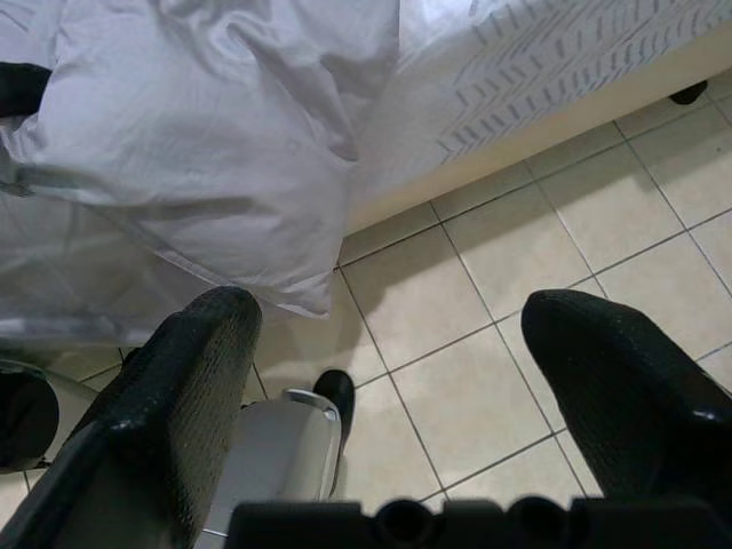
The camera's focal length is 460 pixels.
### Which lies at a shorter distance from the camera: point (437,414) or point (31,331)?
Point (31,331) is the nearer one.

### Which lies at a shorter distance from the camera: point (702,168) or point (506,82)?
Point (506,82) is the nearer one.

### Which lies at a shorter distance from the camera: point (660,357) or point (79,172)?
Point (660,357) is the nearer one.

